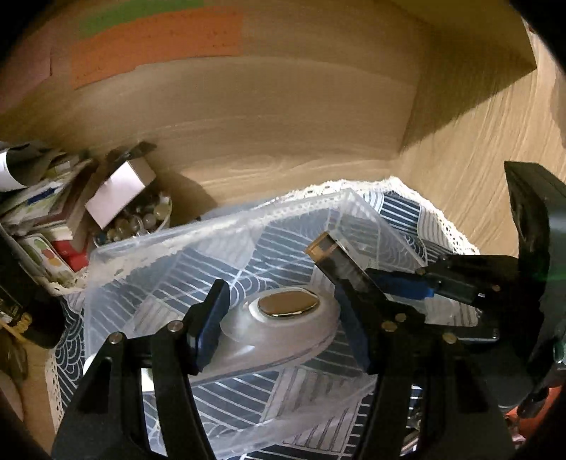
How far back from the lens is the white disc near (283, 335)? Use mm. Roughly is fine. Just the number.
83

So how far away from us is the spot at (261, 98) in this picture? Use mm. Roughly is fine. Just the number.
230

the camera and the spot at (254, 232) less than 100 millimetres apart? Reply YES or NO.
NO

